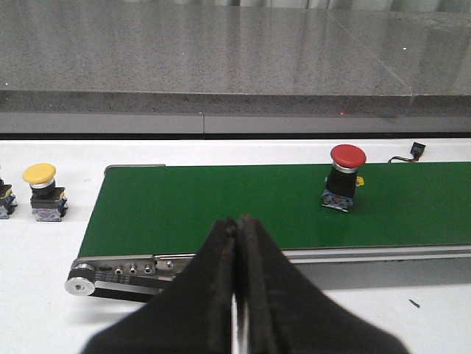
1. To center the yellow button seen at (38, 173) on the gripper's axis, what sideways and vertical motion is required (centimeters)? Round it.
It's 24 cm to the left and 10 cm down.
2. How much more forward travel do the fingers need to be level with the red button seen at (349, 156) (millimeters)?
About 297 mm.
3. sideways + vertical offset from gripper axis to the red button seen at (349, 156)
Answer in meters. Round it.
The alignment correction needed for the red button seen at (349, 156) in the gripper frame is 0.14 m to the right and 0.07 m down.
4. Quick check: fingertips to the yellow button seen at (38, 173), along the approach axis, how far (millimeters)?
331 mm.
